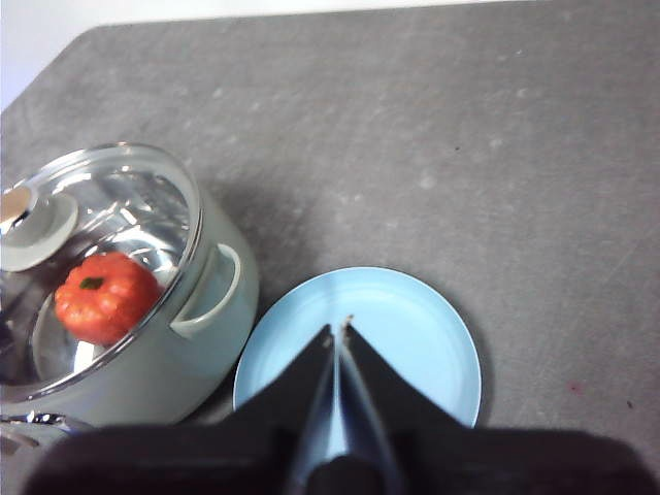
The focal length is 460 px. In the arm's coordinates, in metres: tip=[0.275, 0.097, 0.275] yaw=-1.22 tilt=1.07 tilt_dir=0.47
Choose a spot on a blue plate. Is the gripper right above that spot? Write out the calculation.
Blue plate: pixel (423, 330)
Where the gripper would land: below the image
Gap right in the image ≈ 0.025 m
Gap up in the image ≈ 0.132 m
Image right, in the arm's axes = (cos(yaw), sin(yaw)) = (cos(-1.22), sin(-1.22)) = (0.344, -0.939)
Image up, in the arm's axes = (-sin(yaw), cos(yaw)) = (0.939, 0.344)
Move = gap right · image right + gap up · image up = 0.025 · (0.344, -0.939) + 0.132 · (0.939, 0.344) = (0.133, 0.022) m
Target = tip + move = (0.275, 0.097) + (0.133, 0.022) = (0.408, 0.119) m
Distance to move = √(0.133² + 0.022²) = 0.135 m
Lined up (within 0.02 m)? 0.135 ≥ 0.02, so no
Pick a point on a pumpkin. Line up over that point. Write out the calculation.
Pumpkin: pixel (106, 297)
Where the gripper would land: below the image
Gap right in the image ≈ -0.220 m
Gap up in the image ≈ 0.138 m
Image right, in the arm's axes = (cos(yaw), sin(yaw)) = (cos(-1.22), sin(-1.22)) = (0.344, -0.939)
Image up, in the arm's axes = (-sin(yaw), cos(yaw)) = (0.939, 0.344)
Move = gap right · image right + gap up · image up = -0.220 · (0.344, -0.939) + 0.138 · (0.939, 0.344) = (0.054, 0.254) m
Target = tip + move = (0.275, 0.097) + (0.054, 0.254) = (0.329, 0.351) m
Distance to move = √(0.054² + 0.254²) = 0.260 m
Lined up before moving (within 0.02 m)? 0.260 ≥ 0.02, so no
